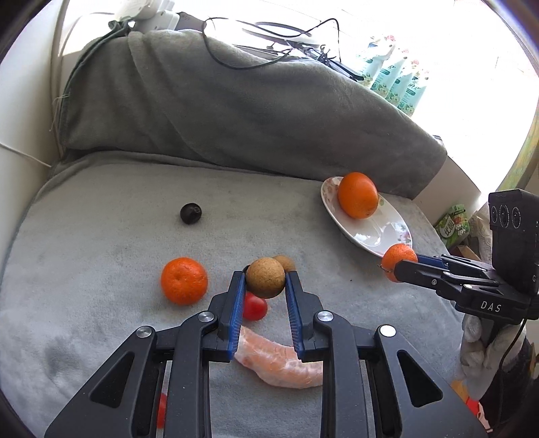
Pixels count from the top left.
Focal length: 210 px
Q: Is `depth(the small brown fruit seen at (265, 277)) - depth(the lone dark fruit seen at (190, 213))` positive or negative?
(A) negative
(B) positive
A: (A) negative
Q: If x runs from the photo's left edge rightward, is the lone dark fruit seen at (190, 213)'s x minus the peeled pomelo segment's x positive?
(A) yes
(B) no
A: (B) no
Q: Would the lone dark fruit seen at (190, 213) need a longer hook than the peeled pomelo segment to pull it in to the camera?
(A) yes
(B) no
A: (A) yes
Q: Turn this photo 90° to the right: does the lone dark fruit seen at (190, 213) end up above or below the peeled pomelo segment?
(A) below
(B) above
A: (B) above
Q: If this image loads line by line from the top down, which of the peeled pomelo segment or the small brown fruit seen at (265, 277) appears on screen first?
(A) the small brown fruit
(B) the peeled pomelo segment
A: (A) the small brown fruit
